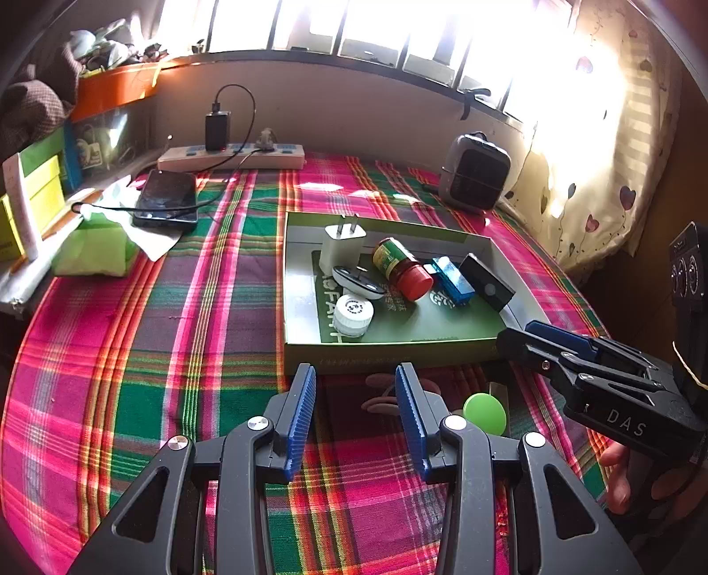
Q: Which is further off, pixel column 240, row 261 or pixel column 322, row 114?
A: pixel column 322, row 114
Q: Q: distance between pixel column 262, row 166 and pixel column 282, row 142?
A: 16.7 centimetres
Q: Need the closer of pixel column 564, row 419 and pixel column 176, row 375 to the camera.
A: pixel column 176, row 375
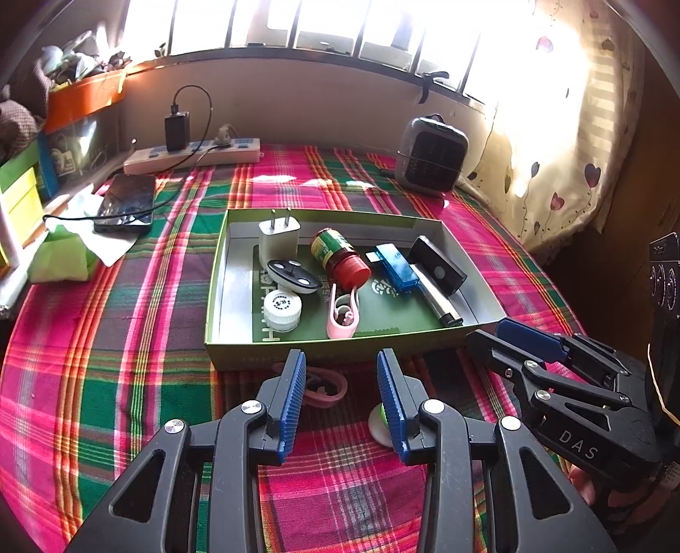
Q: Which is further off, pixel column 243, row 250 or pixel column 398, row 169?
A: pixel column 398, row 169
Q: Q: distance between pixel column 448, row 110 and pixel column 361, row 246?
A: 51.4 centimetres
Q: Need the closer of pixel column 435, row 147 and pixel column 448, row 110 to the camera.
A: pixel column 435, row 147
